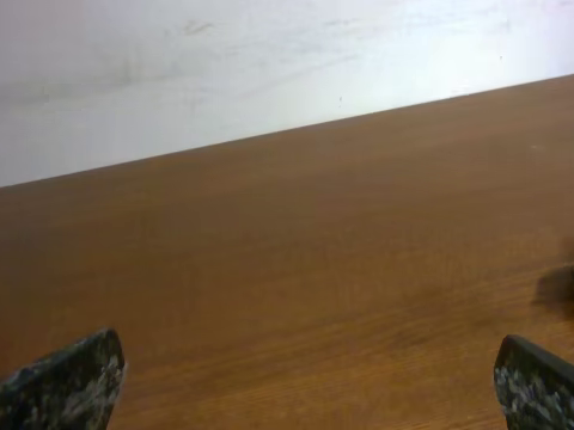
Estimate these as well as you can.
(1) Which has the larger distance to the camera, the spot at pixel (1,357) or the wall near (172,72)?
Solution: It's the wall near (172,72).
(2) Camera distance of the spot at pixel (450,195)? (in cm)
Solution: I'd say 41.8 centimetres.
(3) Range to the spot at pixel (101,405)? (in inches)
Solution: The depth is 3.5 inches.
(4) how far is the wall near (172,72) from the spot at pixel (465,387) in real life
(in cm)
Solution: Around 52.6 centimetres, point to point.
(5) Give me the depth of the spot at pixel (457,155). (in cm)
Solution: Maybe 47.9 centimetres.
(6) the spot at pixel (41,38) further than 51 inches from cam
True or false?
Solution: false
